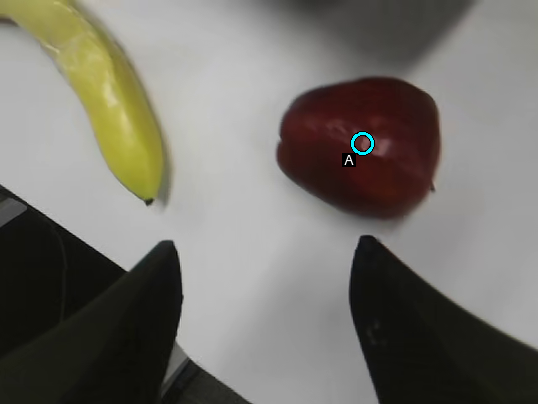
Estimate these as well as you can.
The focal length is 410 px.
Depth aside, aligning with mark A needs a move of 4.6cm to the right and 1.3cm up.
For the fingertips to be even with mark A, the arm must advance 8.0cm.
